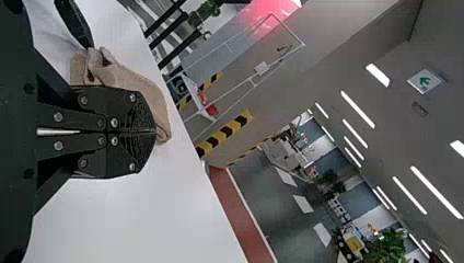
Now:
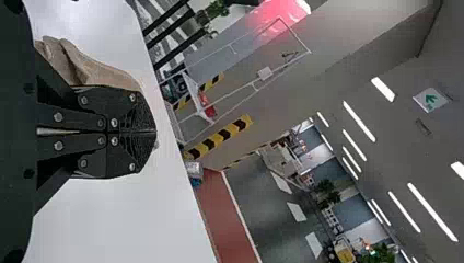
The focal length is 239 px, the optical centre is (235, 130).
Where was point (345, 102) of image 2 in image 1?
[342, 91]
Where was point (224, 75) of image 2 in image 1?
[222, 73]
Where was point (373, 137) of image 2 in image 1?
[373, 124]
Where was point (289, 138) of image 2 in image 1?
[290, 132]
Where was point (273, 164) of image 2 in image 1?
[276, 159]
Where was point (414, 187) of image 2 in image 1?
[417, 170]
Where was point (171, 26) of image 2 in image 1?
[165, 31]
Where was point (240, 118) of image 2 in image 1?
[240, 114]
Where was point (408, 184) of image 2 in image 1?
[411, 167]
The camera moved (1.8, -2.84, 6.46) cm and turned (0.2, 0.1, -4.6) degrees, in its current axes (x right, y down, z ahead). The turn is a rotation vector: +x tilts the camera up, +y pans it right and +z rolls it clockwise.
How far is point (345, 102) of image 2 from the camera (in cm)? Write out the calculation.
In image 1: (342, 91)
Lens distortion: small
Without the rotation = (342, 91) rotated by (-0.2, -0.1, 4.6) degrees = (344, 101)
Shift in x = 344 - 345 = -1 px, too small to triangulate
Depth ≈ 630.9 cm
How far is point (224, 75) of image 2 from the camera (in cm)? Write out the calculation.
In image 1: (222, 73)
Lens distortion: small
Without the rotation = (222, 73) rotated by (-0.2, -0.1, 4.6) degrees = (226, 73)
Shift in x = 226 - 224 = 2 px, too small to triangulate
Depth ≈ 264.5 cm
